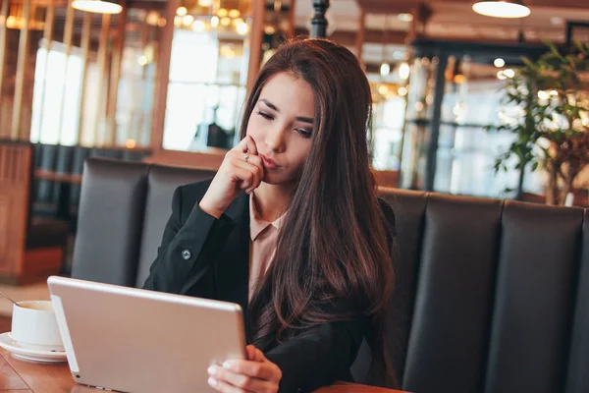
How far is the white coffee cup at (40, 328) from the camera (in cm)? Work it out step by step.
Edge pixels: (10, 334), (60, 334)
True span ≈ 7.2 cm
Span in the image = 60 − 10 = 50 px
Focal length ≈ 760 px
Depth = focal length × true span ÷ span in the image = 760 × 7.2 ÷ 50 = 109.4 cm
